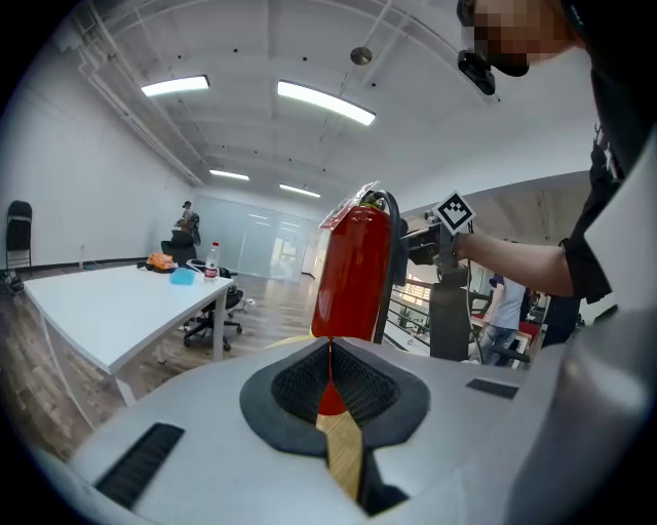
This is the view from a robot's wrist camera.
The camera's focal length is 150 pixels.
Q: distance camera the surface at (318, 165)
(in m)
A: 4.30
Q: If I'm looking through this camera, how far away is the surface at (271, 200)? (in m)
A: 5.12
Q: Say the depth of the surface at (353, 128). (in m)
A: 2.63
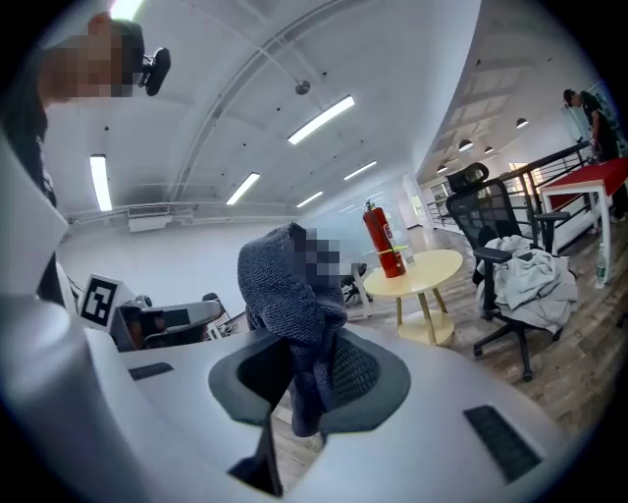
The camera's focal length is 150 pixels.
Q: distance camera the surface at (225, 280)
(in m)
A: 3.88
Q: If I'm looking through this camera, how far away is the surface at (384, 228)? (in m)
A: 0.79
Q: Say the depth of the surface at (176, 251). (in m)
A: 2.99
